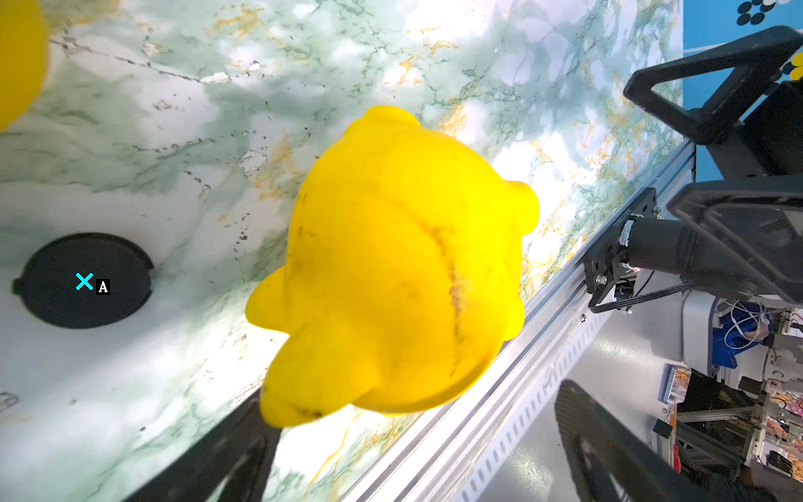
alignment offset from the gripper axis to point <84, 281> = Left 13 cm, up 2 cm
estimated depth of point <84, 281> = 11 cm
